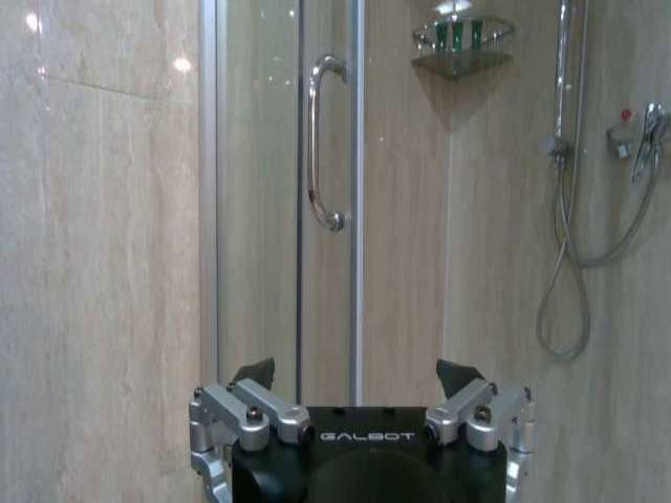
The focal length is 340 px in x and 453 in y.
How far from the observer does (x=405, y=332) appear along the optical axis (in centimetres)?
107.6

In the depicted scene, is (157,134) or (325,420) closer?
(325,420)

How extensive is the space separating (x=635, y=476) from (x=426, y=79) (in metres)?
0.96

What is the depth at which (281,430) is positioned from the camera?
127 millimetres

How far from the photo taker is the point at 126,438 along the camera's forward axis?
659 millimetres

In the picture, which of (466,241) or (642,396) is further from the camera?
(466,241)

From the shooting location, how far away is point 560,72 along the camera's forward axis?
88.1 centimetres

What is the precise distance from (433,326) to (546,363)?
334mm

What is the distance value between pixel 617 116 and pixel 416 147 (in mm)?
493

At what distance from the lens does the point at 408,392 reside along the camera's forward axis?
1103 millimetres

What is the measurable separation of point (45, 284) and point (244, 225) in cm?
34.5

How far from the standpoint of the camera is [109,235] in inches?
24.71

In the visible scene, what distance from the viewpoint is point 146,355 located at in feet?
2.20

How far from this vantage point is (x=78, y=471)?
62.1 centimetres

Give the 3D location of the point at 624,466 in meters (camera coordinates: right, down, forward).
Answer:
(0.705, 0.383, 0.834)

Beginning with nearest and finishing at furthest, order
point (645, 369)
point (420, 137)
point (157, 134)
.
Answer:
point (157, 134) → point (645, 369) → point (420, 137)

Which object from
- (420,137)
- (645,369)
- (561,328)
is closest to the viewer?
(645,369)

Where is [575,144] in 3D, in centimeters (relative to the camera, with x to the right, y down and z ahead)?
(60.8, -22.2, 86.5)

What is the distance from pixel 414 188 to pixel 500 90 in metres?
0.33

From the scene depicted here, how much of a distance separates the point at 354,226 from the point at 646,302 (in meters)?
0.81

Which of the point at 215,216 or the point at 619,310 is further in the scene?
the point at 619,310

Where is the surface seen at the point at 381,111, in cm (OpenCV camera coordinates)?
(12.4, -31.8, 97.6)

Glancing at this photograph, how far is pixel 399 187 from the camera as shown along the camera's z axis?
103.3 centimetres
